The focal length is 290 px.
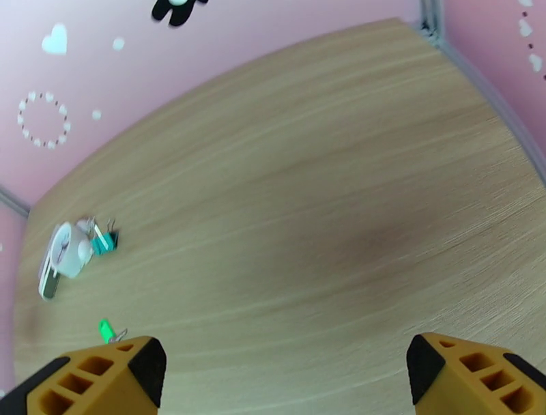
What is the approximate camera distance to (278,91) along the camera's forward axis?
386 millimetres

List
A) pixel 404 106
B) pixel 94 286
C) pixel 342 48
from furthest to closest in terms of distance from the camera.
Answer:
pixel 342 48
pixel 94 286
pixel 404 106

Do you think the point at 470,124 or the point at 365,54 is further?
the point at 365,54

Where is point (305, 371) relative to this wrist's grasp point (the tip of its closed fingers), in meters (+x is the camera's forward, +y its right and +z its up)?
(0.124, 0.016, -0.082)

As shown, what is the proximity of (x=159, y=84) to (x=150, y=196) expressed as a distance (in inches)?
9.60

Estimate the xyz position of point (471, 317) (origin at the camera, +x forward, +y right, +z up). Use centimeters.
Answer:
(18.5, 15.5, -8.4)

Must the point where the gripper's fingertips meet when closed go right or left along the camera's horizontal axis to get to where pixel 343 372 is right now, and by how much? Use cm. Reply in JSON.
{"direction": "right", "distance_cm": 4.7}

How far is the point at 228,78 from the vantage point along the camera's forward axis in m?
0.45

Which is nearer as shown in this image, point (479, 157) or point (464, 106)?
point (479, 157)

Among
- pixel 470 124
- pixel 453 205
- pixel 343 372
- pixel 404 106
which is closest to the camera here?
pixel 343 372

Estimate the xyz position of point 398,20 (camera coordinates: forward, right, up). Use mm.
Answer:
(395, 210, 356)

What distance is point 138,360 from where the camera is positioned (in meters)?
0.07

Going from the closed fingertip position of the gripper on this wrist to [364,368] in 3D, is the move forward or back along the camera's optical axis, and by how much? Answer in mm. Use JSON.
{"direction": "forward", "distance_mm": 110}

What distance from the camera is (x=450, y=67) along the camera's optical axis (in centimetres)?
30.6

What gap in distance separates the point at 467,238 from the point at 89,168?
67.5 centimetres

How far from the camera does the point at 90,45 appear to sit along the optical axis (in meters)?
0.34

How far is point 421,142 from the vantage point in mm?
273

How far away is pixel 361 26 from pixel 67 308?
27.77 inches

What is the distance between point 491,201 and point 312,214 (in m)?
0.18

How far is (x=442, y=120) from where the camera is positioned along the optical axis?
0.28 m

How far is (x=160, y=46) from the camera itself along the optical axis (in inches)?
15.75

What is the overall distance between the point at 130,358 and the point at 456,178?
0.947ft

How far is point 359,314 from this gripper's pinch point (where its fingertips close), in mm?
150

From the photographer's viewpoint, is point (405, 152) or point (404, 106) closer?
point (405, 152)

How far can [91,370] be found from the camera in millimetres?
63

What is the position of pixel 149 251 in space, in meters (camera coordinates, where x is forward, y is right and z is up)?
(0.333, -0.169, -0.046)

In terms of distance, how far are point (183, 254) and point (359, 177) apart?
209mm
